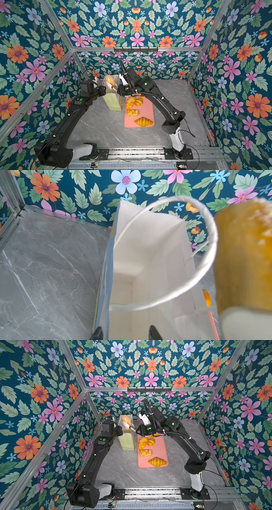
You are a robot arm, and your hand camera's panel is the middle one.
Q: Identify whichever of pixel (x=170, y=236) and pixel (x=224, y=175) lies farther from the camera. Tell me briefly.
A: That's pixel (x=224, y=175).
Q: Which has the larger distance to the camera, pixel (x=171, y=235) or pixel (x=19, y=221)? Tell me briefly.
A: Pixel (x=19, y=221) is the farther one.
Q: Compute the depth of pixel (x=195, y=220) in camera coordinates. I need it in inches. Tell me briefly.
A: Approximately 20.0 inches.
